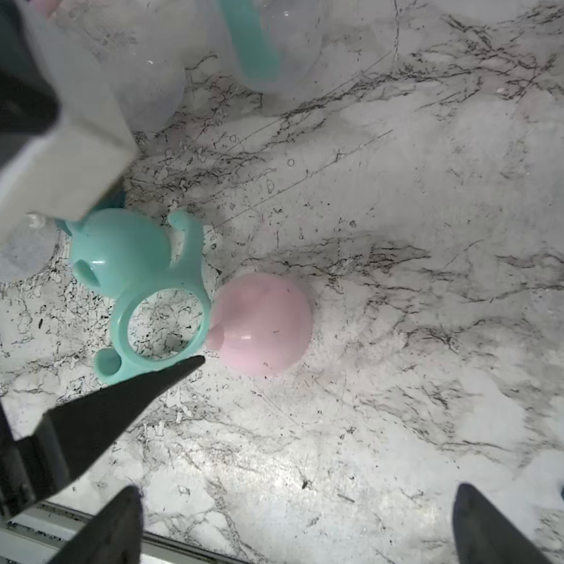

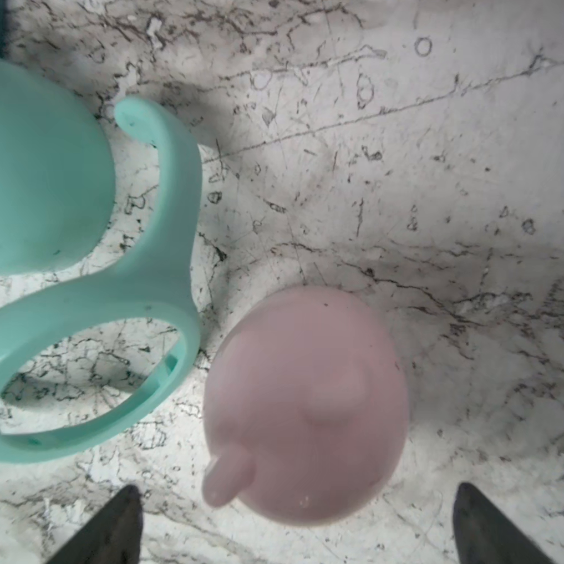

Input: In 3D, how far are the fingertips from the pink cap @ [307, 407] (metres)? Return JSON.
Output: {"estimate_m": 0.026}
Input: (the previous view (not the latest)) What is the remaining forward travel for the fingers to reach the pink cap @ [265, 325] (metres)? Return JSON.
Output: {"estimate_m": 0.133}
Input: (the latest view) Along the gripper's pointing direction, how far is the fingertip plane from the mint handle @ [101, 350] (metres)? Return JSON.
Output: {"estimate_m": 0.064}
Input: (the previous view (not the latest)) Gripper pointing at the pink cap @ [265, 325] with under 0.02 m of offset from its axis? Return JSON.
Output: {"estimate": false}
